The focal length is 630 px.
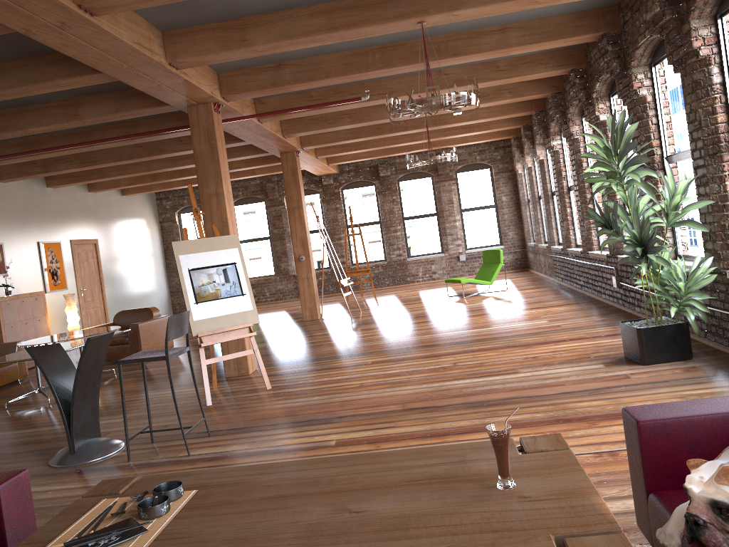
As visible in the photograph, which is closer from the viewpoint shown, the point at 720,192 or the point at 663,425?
the point at 663,425

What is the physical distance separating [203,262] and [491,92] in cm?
546

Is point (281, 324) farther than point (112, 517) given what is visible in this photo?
Yes

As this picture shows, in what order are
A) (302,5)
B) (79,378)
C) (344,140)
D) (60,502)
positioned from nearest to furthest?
(60,502), (79,378), (302,5), (344,140)

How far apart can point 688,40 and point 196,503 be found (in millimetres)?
4990

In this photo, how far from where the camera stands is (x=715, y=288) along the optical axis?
527cm

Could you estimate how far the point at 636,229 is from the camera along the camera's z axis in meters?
5.05

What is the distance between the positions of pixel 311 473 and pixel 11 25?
376 cm

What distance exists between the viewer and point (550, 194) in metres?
12.3

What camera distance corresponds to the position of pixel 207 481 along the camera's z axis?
2.26 metres

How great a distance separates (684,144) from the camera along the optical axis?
597 centimetres

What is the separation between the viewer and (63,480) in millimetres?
4264

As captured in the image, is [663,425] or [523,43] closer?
[663,425]

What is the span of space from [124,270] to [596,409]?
12509mm

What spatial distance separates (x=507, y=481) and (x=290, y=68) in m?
5.87

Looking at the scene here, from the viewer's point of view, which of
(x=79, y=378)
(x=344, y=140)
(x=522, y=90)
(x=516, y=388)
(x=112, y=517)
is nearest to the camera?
(x=112, y=517)

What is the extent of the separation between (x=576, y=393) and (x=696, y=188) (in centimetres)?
216

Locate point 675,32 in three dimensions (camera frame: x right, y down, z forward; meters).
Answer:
(2.55, -1.73, 5.15)

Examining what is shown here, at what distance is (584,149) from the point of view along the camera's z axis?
9.36 metres

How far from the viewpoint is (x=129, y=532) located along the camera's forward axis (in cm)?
190

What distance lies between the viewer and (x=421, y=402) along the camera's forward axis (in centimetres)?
495

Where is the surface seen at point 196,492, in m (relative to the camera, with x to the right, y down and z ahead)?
(-0.58, 0.85, 2.17)

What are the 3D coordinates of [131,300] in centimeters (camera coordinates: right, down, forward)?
(-540, 131, 1461)
